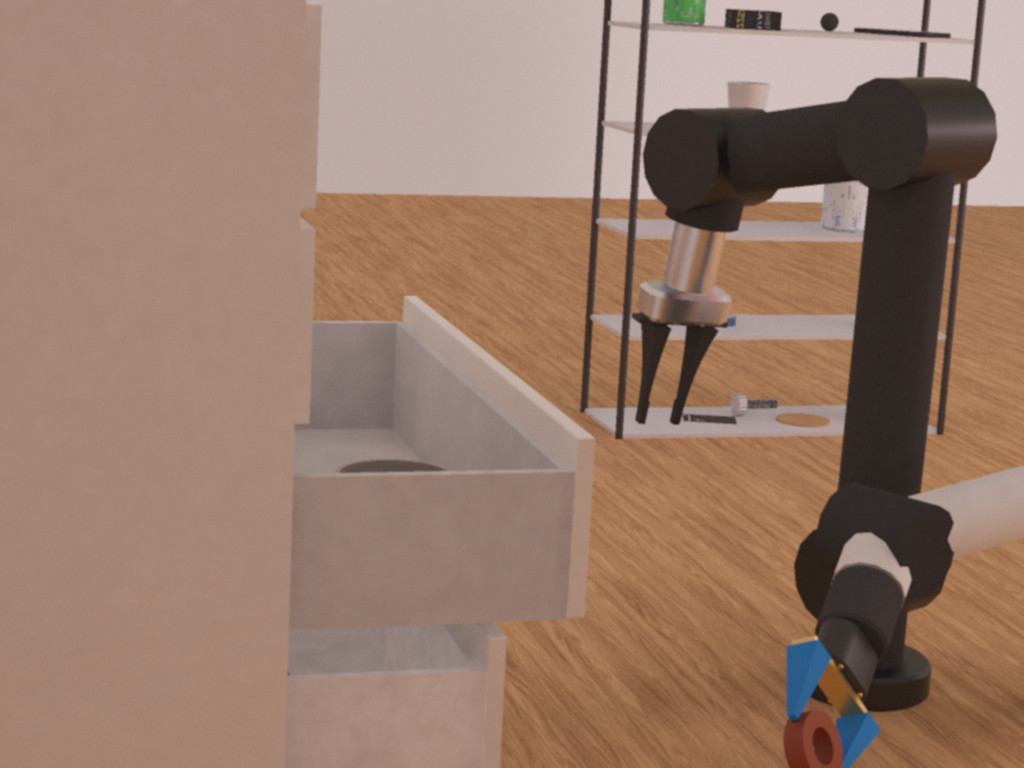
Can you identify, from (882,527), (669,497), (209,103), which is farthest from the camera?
(669,497)

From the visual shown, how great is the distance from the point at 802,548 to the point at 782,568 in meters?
0.445

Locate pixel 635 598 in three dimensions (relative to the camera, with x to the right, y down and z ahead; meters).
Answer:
(0.143, 0.248, 2.292)

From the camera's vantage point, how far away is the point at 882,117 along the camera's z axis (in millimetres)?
1873

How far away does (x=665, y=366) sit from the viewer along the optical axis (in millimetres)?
3653

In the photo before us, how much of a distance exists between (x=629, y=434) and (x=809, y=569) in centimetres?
109.0

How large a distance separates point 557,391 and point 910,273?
4.993 ft

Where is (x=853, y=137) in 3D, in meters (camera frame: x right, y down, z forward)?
(0.328, -0.236, 1.899)

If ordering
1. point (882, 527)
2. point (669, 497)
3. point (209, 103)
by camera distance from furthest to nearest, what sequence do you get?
point (669, 497)
point (882, 527)
point (209, 103)

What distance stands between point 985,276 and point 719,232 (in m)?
3.058

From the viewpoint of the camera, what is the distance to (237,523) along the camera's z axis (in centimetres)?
124.2

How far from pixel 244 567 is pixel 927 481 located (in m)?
1.828

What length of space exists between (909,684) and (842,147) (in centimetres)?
53.7

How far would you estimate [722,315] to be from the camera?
2.155 m

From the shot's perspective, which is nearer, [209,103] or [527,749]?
[209,103]

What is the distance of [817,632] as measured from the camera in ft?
5.738

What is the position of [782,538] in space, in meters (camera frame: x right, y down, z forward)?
(0.351, 0.200, 2.568)

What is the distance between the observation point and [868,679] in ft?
5.616

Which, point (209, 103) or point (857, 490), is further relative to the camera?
point (857, 490)

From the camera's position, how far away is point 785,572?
2422mm

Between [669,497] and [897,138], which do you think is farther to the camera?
[669,497]

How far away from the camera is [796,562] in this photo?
79.00 inches

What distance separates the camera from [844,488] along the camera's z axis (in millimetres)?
1853
